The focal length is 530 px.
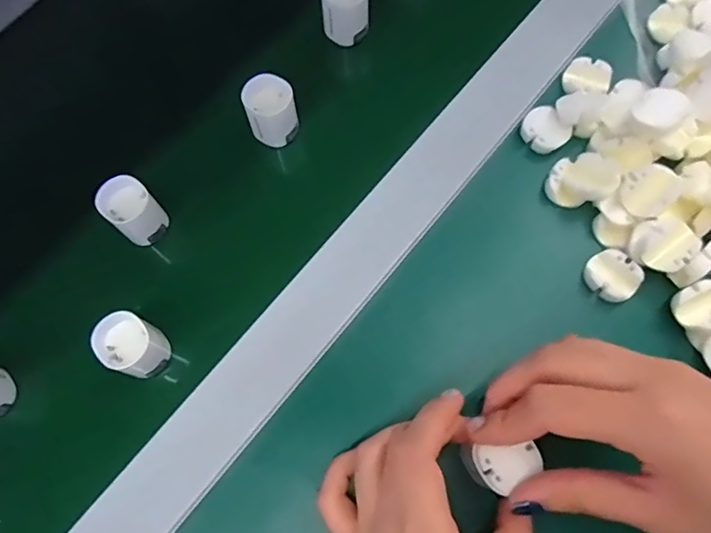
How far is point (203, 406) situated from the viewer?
0.955ft

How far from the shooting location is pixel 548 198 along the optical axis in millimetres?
320

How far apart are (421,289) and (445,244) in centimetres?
3.1

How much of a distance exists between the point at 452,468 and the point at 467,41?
312 mm

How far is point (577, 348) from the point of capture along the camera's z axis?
232 mm

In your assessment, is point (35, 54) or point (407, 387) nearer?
point (407, 387)

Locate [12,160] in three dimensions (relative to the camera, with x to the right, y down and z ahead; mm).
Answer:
(-419, -130, 627)

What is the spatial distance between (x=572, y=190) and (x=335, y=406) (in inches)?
7.23

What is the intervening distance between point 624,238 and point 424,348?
0.412 feet

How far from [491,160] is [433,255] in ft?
0.227

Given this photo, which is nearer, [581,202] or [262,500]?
[262,500]

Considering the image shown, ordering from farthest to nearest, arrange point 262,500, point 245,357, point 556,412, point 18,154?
1. point 18,154
2. point 245,357
3. point 262,500
4. point 556,412

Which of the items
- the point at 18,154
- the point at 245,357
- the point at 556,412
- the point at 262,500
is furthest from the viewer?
the point at 18,154

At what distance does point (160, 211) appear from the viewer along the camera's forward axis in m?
0.325

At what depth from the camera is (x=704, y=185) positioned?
0.303 m

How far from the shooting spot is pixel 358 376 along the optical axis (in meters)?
0.318

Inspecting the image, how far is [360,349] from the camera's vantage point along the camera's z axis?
0.321 meters

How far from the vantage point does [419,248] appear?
0.327 m

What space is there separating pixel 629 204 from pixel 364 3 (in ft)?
0.680

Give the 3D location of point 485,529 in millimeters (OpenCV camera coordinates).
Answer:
(59, 120, 248)

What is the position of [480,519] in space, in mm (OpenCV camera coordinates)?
(57, 117, 250)

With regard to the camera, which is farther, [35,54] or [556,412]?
[35,54]

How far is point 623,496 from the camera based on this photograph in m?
0.215
